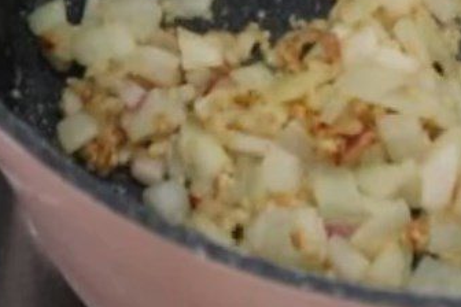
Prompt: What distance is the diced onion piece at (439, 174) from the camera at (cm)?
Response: ~51.5 cm

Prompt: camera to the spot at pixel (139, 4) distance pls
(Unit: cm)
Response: ~55.0 cm

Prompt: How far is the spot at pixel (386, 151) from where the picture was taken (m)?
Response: ~0.522 m

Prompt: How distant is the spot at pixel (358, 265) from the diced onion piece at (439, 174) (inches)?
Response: ~1.0 in

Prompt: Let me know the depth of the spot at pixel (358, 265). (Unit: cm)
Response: ~50.3 cm

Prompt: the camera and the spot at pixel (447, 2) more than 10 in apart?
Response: yes

